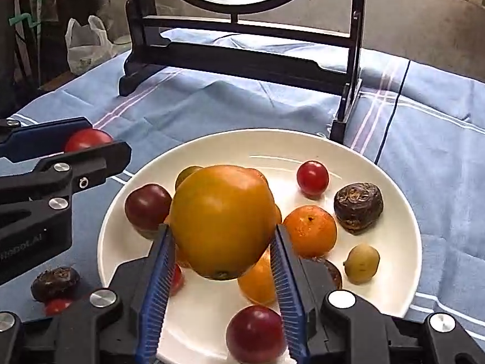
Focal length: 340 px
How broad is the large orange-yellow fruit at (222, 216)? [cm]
3.4 cm.

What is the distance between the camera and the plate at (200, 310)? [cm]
22.9 cm.

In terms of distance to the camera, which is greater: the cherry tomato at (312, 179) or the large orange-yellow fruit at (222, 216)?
The cherry tomato.

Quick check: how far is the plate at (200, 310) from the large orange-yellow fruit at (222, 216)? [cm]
16.2 cm.

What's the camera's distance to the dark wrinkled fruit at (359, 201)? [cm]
26.8 cm.

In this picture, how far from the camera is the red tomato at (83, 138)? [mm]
171 mm.

